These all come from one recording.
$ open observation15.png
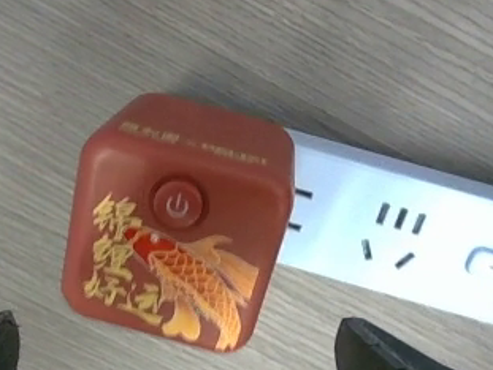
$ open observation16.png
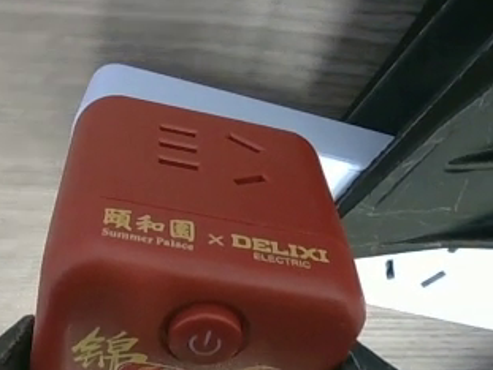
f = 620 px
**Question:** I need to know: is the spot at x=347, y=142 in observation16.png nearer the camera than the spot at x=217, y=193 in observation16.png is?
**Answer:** no

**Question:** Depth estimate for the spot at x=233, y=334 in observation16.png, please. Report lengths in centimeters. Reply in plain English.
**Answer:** Roughly 10.3 cm from the viewpoint.

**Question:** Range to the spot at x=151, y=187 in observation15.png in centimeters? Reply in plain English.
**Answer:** The spot at x=151, y=187 in observation15.png sits about 15.6 cm away.

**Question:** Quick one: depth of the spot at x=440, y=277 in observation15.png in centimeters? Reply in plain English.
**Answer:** The camera is 22.0 cm from the spot at x=440, y=277 in observation15.png.

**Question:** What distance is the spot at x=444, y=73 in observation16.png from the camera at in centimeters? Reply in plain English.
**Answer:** The spot at x=444, y=73 in observation16.png sits about 16.9 cm away.

